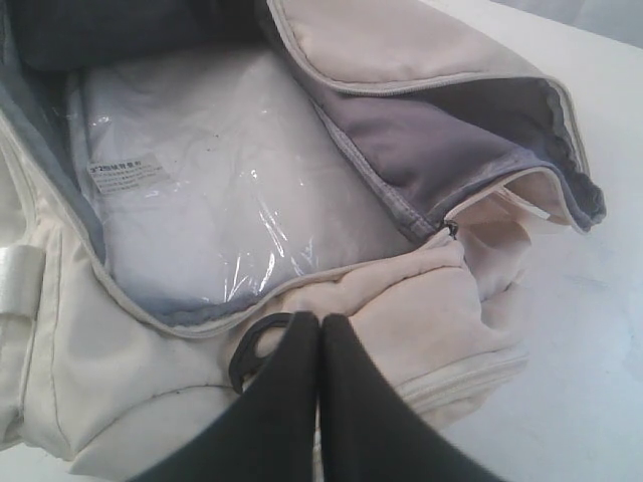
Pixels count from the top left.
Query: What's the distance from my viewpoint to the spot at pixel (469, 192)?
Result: 27.5 cm
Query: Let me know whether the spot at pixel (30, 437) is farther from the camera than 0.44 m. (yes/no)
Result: No
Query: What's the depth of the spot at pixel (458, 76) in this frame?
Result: 34.1 cm
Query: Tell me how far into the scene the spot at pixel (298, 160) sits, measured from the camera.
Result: 38.6 cm
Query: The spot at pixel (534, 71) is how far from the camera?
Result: 36.2 cm
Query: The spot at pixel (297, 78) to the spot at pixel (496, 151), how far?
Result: 18.1 cm
